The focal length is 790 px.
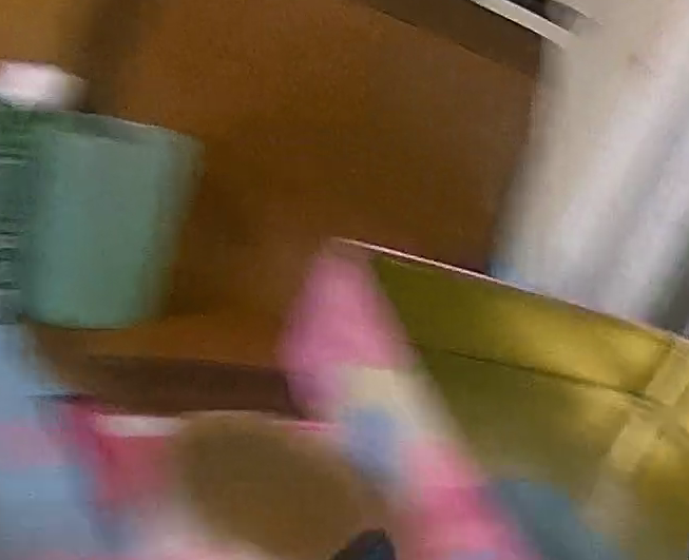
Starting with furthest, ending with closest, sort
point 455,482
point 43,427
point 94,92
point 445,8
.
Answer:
1. point 445,8
2. point 94,92
3. point 43,427
4. point 455,482

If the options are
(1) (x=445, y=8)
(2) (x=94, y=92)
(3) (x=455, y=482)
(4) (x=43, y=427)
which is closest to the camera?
(3) (x=455, y=482)

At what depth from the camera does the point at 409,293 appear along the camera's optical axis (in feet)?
1.475

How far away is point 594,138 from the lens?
2.103ft

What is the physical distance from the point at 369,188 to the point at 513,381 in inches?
6.29

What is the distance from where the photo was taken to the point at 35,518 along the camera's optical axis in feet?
0.833

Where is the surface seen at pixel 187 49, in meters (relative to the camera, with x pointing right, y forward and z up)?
(-0.095, 0.431, 0.130)

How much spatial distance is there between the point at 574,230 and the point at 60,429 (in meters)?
0.500

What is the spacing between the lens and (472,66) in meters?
0.522

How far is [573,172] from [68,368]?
45.6cm

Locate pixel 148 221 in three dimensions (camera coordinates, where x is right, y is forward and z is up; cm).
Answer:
(-10.3, 40.0, 3.1)

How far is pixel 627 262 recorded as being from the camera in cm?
67.5

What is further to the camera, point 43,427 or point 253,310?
point 253,310

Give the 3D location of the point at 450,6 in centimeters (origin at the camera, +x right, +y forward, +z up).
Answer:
(6.3, 50.5, 18.4)

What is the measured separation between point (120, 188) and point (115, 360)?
0.084 m

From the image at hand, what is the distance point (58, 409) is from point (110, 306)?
88 millimetres

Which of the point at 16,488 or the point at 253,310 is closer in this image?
the point at 16,488

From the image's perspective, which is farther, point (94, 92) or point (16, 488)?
point (94, 92)

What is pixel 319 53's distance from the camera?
0.468 m

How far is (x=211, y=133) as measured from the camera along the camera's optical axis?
45.8 centimetres

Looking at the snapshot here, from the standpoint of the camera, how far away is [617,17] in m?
0.592

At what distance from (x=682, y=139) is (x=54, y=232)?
0.519 meters

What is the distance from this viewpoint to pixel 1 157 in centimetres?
36.0
